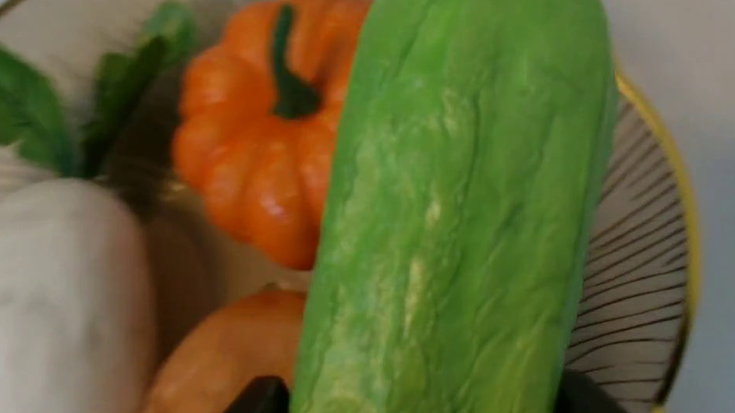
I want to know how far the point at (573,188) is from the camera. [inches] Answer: Roughly 3.8 in from the viewpoint.
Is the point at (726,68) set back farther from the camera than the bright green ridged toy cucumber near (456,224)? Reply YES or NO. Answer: YES
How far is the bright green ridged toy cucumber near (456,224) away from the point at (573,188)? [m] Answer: roughly 0.018 m
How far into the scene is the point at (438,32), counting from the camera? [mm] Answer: 95 mm from the camera.
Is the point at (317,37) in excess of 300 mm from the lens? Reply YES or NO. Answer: NO
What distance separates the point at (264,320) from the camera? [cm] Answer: The depth is 18.2 cm.
